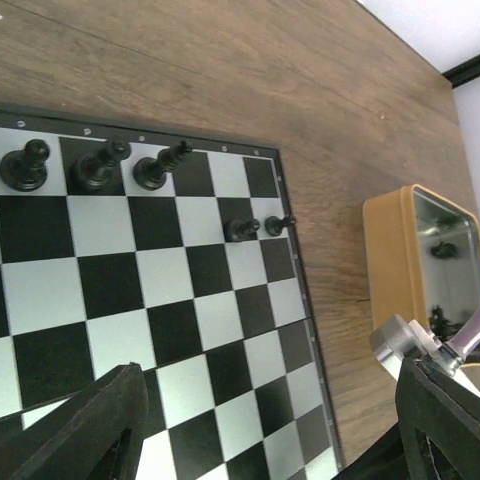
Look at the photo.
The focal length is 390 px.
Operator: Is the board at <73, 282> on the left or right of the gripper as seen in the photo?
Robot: left
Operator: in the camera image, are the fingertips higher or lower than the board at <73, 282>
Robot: lower
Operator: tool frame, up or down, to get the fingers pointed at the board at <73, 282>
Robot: down
